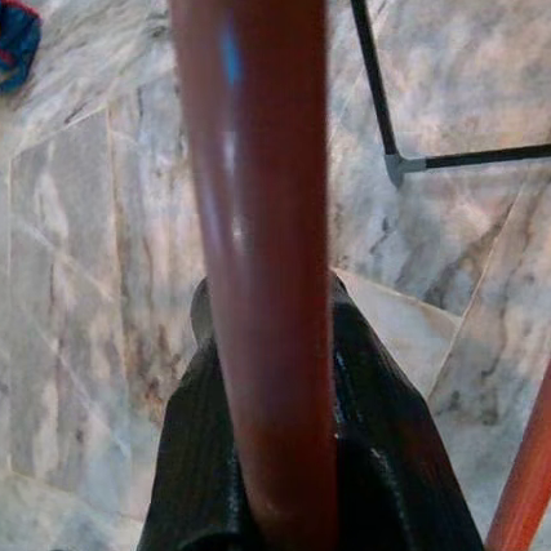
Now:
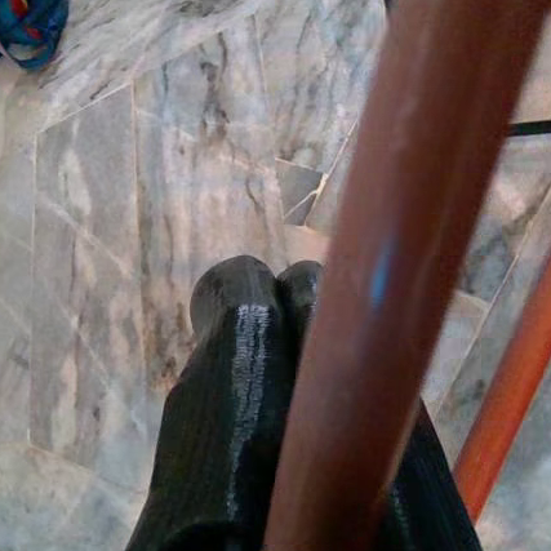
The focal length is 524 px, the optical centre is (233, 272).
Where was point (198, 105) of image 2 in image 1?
[173, 128]
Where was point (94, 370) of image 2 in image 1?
[76, 394]
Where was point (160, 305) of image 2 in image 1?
[141, 326]
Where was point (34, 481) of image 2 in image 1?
[15, 509]
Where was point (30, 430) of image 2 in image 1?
[11, 456]
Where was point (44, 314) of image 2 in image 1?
[23, 338]
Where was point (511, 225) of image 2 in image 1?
[478, 242]
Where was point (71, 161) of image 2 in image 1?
[47, 184]
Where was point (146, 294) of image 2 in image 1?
[127, 316]
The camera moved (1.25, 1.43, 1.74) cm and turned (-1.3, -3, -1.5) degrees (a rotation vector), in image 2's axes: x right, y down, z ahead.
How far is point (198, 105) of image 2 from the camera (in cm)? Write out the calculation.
Same point in image 1: (173, 128)
Lens distortion: small
Corrected for the turn = (173, 128) rotated by (1.3, 3, 1.5) degrees = (204, 115)
Parallax in y = 115 - 105 = 10 px
Pixels from centre = 115 - 272 = -157 px
Depth = (focal length · move down - pixels from centre · move ahead) / parallax = (524 · 1.43 - (-157) · 1.74) / 10 = (749.32 - (-273.18)) / 10 = 1022.5 / 10 = 102.2 cm
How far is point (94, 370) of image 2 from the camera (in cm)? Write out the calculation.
Same point in image 1: (76, 394)
Lens distortion: small
Corrected for the turn = (76, 394) rotated by (1.3, 3, 1.5) degrees = (103, 376)
Parallax in x = 103 - 94 = 9 px, too small to triangulate
Estimated depth ≈ 102.1 cm
